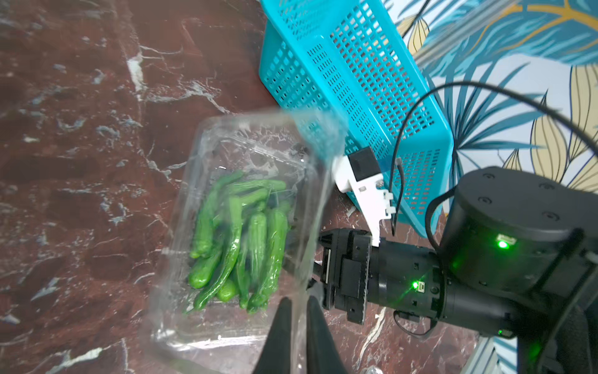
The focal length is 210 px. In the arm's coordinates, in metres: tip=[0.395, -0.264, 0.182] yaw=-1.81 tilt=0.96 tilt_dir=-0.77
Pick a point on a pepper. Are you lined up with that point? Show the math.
Pepper: at (235, 208)
Going straight down, the gripper lands at: (219, 281)
Gap right in the picture ≈ 0.007 m
Gap up in the picture ≈ 0.064 m
Picture right, in the arm's axes = (cos(yaw), sin(yaw)) = (cos(-1.81), sin(-1.81)) = (-0.237, -0.972)
Picture up, in the arm's axes = (-sin(yaw), cos(yaw)) = (0.972, -0.237)
Move = gap right × picture right + gap up × picture up = 0.007 × (-0.237, -0.972) + 0.064 × (0.972, -0.237) = (0.061, -0.022) m
Goal = tip + move = (0.395, -0.264) + (0.061, -0.022) = (0.456, -0.286) m
Length of the move = √(0.061² + (-0.022)²) = 0.065 m
Lined up (within 0.02 m)? 0.065 ≥ 0.02, so no
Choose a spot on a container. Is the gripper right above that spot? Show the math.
Container: at (215, 335)
Going straight down, the gripper lands at: (219, 281)
Gap right in the picture ≈ 0.011 m
Gap up in the picture ≈ -0.051 m
Picture right, in the arm's axes = (cos(yaw), sin(yaw)) = (cos(-1.81), sin(-1.81)) = (-0.237, -0.972)
Picture up, in the arm's axes = (-sin(yaw), cos(yaw)) = (0.972, -0.237)
Move = gap right × picture right + gap up × picture up = 0.011 × (-0.237, -0.972) + (-0.051) × (0.972, -0.237) = (-0.052, 0.001) m
Goal = tip + move = (0.395, -0.264) + (-0.052, 0.001) = (0.343, -0.263) m
Length of the move = √((-0.052)² + 0.001²) = 0.052 m
Lined up (within 0.02 m)? 0.052 ≥ 0.02, so no
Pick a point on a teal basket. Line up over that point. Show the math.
Teal basket: at (337, 60)
Going straight down, the gripper lands at: (219, 281)
Gap right in the picture ≈ 0.195 m
Gap up in the picture ≈ 0.374 m
Picture right, in the arm's axes = (cos(yaw), sin(yaw)) = (cos(-1.81), sin(-1.81)) = (-0.237, -0.972)
Picture up, in the arm's axes = (-sin(yaw), cos(yaw)) = (0.972, -0.237)
Move = gap right × picture right + gap up × picture up = 0.195 × (-0.237, -0.972) + 0.374 × (0.972, -0.237) = (0.317, -0.278) m
Goal = tip + move = (0.395, -0.264) + (0.317, -0.278) = (0.712, -0.542) m
Length of the move = √(0.317² + (-0.278)²) = 0.422 m
Already lined up (within 0.02 m)? 0.422 ≥ 0.02, so no
